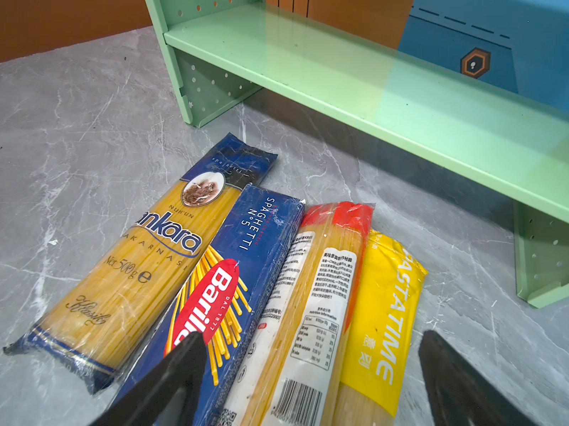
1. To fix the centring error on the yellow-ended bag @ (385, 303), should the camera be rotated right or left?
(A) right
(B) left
A
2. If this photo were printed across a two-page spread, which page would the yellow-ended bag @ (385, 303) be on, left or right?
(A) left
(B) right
B
